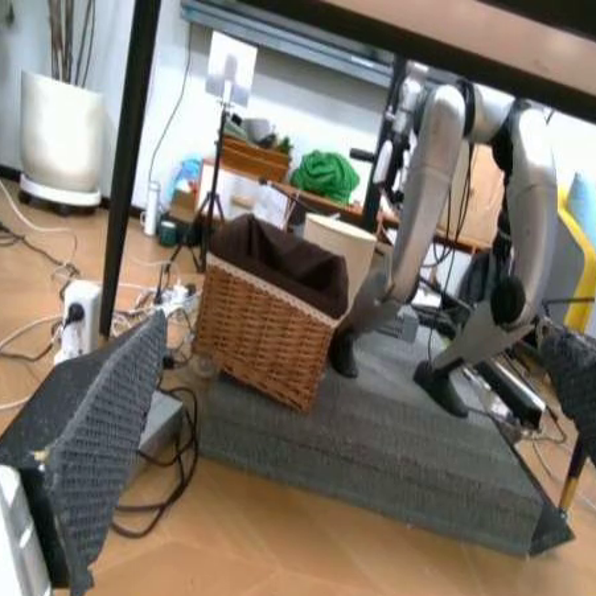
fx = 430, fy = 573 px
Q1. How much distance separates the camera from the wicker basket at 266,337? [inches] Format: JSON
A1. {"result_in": 37}

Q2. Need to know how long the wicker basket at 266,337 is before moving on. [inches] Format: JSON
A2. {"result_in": 11}

